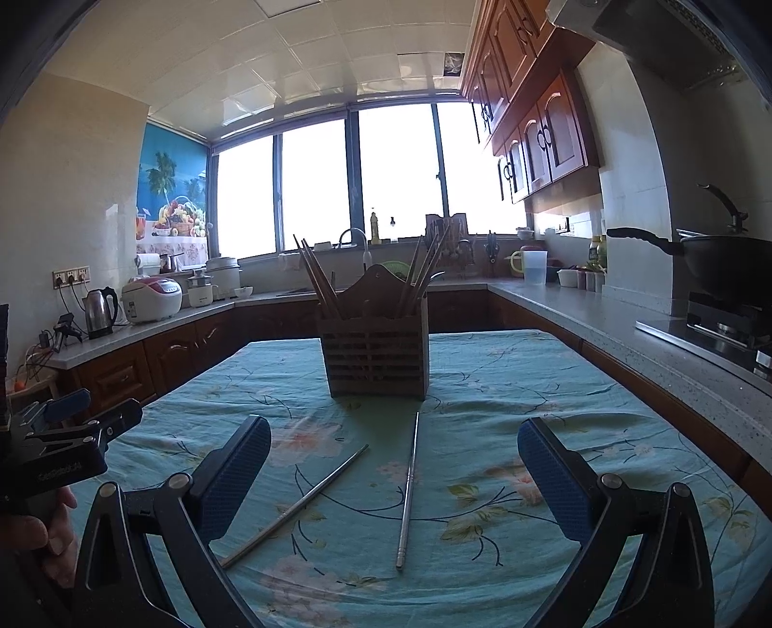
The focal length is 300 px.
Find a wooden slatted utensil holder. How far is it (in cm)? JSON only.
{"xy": [374, 351], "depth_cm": 39.8}
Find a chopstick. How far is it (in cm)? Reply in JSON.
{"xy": [320, 487], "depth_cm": 23.2}
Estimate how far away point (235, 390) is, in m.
0.457
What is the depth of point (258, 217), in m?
2.165
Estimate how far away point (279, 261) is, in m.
2.026
